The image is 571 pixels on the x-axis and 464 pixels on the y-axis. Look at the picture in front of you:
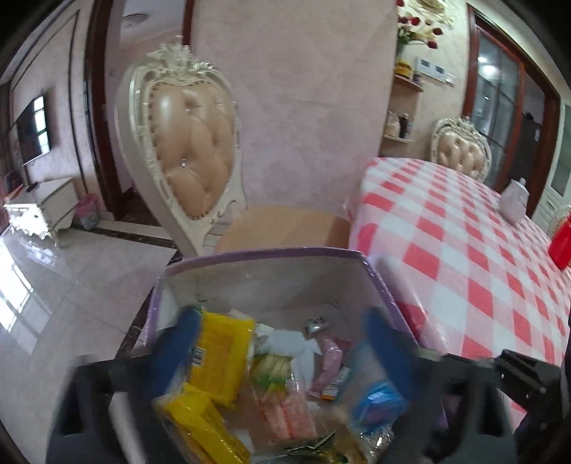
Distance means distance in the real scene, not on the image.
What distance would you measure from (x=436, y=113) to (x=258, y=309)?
63.59 inches

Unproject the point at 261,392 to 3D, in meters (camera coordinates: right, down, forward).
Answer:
(-0.021, 0.149, 0.189)

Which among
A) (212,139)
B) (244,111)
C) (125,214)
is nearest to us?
(212,139)

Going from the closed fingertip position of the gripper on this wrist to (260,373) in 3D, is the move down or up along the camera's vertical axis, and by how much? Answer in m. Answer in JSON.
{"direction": "down", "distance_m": 0.098}

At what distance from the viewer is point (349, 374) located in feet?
0.73

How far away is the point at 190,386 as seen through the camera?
0.596 ft

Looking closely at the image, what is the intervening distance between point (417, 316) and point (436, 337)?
0.105ft

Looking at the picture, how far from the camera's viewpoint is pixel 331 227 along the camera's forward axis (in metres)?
0.74

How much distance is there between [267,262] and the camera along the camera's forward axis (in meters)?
0.26

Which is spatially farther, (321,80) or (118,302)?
(118,302)

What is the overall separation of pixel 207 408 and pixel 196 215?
0.46m

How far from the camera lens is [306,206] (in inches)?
48.68

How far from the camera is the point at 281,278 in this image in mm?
275

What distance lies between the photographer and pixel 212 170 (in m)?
0.52

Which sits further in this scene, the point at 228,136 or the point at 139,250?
the point at 139,250

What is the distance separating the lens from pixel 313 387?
220 millimetres

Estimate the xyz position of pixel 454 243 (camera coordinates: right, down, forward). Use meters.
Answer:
(0.293, -0.005, 0.290)

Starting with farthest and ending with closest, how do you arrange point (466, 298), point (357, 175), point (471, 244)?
point (357, 175), point (471, 244), point (466, 298)

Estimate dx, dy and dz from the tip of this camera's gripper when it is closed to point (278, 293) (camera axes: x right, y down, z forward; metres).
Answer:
(-0.004, 0.029, 0.162)

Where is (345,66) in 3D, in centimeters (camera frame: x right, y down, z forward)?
(28.8, -81.7, 71.9)

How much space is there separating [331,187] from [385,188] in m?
0.74

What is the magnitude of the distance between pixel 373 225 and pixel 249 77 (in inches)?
37.81

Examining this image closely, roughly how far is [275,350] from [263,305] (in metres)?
0.07

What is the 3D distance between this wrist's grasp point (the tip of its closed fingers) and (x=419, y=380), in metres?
0.09

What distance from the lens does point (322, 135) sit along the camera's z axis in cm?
95.8

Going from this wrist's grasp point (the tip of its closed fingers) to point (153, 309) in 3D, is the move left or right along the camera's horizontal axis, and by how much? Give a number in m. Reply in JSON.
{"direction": "left", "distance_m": 0.121}

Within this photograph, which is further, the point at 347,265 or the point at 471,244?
the point at 471,244
